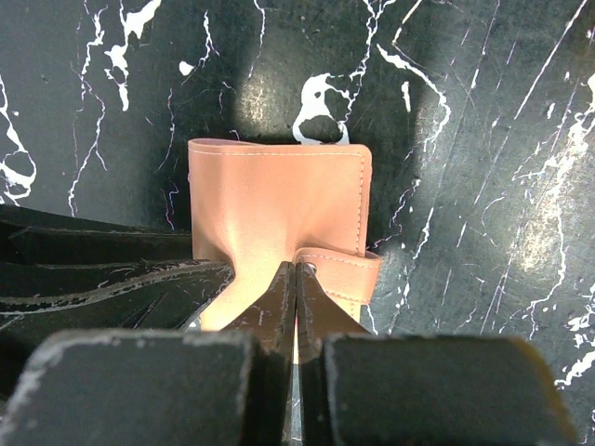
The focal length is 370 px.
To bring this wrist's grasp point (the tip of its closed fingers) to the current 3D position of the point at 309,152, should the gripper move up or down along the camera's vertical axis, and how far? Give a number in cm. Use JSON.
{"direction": "up", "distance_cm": 4.8}

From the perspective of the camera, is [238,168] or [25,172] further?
[25,172]

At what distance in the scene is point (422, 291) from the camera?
168 mm

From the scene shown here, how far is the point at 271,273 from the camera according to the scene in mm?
162

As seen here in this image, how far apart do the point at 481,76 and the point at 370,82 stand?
1.58 inches

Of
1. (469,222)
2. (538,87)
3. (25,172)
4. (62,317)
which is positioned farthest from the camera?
(25,172)

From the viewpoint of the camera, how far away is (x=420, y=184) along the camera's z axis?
5.93 inches

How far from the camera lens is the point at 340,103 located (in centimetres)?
14.5

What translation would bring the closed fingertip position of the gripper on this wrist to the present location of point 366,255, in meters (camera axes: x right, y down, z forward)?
(0.030, -0.007, 0.008)

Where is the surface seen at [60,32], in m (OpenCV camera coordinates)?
(-0.103, -0.083, 0.155)

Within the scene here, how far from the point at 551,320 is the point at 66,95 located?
24.2cm

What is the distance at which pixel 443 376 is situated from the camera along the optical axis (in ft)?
0.105

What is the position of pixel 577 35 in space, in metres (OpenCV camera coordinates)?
(0.094, -0.065, 0.123)

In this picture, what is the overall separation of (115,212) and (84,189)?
0.76 inches

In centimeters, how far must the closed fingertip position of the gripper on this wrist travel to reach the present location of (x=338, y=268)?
1.8

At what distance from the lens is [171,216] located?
0.178 metres

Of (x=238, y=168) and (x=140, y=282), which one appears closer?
(x=140, y=282)

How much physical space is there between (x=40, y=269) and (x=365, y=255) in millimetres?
116

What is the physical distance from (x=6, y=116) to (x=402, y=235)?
19.6cm

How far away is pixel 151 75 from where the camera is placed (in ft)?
0.507

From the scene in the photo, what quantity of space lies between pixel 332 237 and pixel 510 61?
92 mm

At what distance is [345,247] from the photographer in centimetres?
15.2

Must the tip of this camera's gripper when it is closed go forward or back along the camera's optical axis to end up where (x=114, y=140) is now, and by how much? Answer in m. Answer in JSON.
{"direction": "forward", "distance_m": 0.019}

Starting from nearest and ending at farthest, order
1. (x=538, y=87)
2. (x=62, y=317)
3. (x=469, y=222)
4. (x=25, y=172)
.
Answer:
(x=62, y=317) → (x=538, y=87) → (x=469, y=222) → (x=25, y=172)

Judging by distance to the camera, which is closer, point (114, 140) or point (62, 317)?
point (62, 317)

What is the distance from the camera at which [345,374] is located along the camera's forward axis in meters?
0.032

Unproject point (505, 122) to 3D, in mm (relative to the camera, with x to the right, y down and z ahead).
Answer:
(77, -40, 136)
